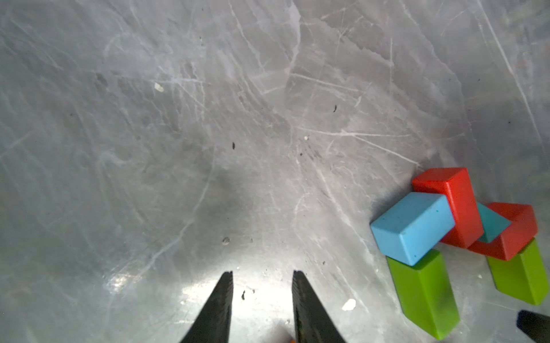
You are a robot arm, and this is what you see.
How far are the fingers' ends from the green brick at <422, 285> (cm)? Tell me briefly. Answer: roughly 13.5 cm
How much more must the gripper move forward for its fingers to be level with the red brick at <447, 181> (cm)? Tell me briefly. Answer: The red brick at <447, 181> is 7.5 cm ahead.
Operator question: is the light blue wooden brick at <409, 229> on the right of the gripper? (yes/no) Answer: Yes.
Based on this wrist cam shot, is the red brick at <447, 181> left of where the TCP is now? (yes/no) Answer: No.
